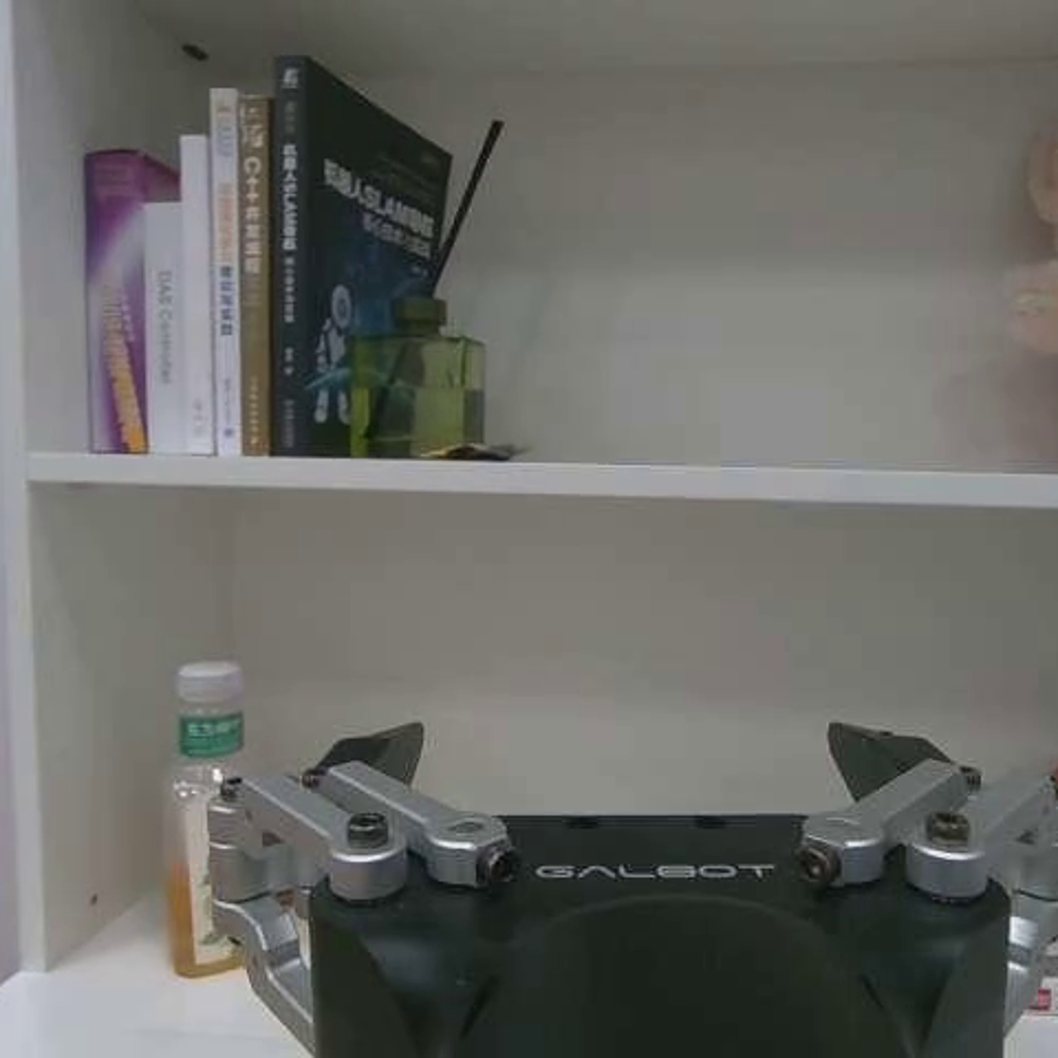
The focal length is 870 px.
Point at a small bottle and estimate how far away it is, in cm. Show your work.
Location: (210, 684)
Edges: (201, 975), (207, 662)
Apparent size = √((207 - 201)² + (975 - 662)²) = 313 px
True size ≈ 20.6 cm
Distance from the camera = focal length · true size / apparent size = 870 · 20.6 / 313 = 57.3 cm
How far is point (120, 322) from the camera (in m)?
0.588
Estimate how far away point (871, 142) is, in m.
0.687
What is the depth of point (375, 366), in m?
0.630
